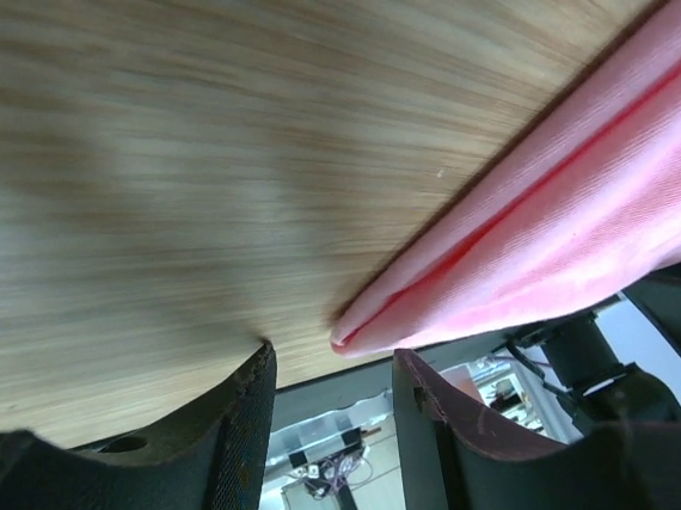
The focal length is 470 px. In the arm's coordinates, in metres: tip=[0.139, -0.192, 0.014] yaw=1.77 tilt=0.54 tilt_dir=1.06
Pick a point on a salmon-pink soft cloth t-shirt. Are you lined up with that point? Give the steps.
Salmon-pink soft cloth t-shirt: at (609, 196)
Going straight down, the gripper lands at: (334, 343)
Error right in the picture ≈ 0.056 m
Error up in the picture ≈ 0.066 m
Picture right, in the arm's axes = (cos(yaw), sin(yaw)) = (cos(1.77), sin(1.77)) = (-0.198, 0.980)
Picture up, in the arm's axes = (-sin(yaw), cos(yaw)) = (-0.980, -0.198)
Move = error right × picture right + error up × picture up = 0.056 × (-0.198, 0.980) + 0.066 × (-0.980, -0.198) = (-0.076, 0.042) m
Target = tip + move = (0.139, -0.192) + (-0.076, 0.042) = (0.063, -0.150) m
Distance to move = √((-0.076)² + 0.042²) = 0.087 m
Lined up (within 0.02 m)? 0.087 ≥ 0.02, so no
